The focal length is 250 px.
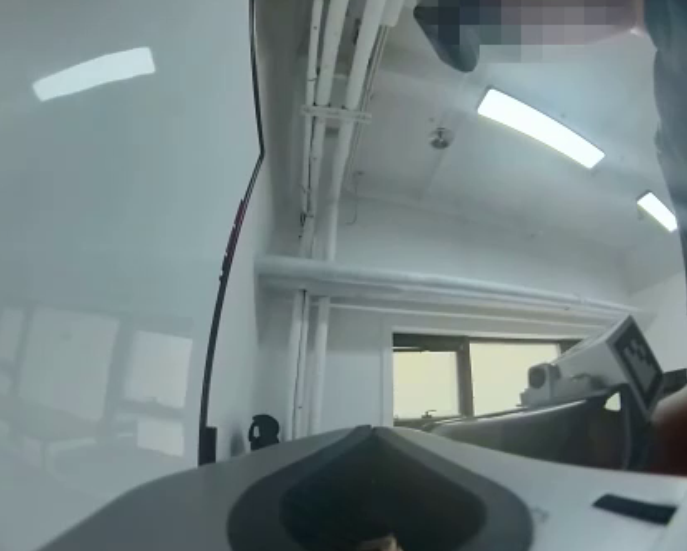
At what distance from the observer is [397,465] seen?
75 mm

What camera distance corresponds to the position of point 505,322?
9.002ft

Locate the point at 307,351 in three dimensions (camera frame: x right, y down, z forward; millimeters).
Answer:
(-317, 651, 2108)

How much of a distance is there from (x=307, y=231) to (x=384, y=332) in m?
1.226

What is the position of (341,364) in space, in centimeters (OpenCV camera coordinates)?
(-3.1, 79.5, 215.5)

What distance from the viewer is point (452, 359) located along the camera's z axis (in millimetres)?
2582

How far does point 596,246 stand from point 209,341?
5560mm

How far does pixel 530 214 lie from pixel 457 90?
204.8cm

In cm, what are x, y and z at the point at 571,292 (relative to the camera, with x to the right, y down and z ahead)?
(319.8, 16.5, 270.7)

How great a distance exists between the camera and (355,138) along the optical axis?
7.433 ft

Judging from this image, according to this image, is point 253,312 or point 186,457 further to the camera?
point 253,312

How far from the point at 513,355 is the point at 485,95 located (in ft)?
9.588

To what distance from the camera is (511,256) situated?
9.221 feet

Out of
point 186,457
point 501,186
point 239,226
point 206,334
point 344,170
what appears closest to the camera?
point 186,457

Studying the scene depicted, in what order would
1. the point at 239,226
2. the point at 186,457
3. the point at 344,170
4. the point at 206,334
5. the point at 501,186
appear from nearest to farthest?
1. the point at 186,457
2. the point at 206,334
3. the point at 239,226
4. the point at 344,170
5. the point at 501,186

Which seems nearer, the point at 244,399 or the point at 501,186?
the point at 244,399

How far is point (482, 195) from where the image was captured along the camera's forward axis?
2.766m

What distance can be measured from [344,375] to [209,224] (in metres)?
2.005

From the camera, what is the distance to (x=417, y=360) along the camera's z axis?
2.500 metres

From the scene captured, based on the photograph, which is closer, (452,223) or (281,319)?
(281,319)

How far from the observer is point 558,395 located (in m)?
0.133

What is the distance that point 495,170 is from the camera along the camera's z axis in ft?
7.981

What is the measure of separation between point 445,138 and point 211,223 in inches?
83.39
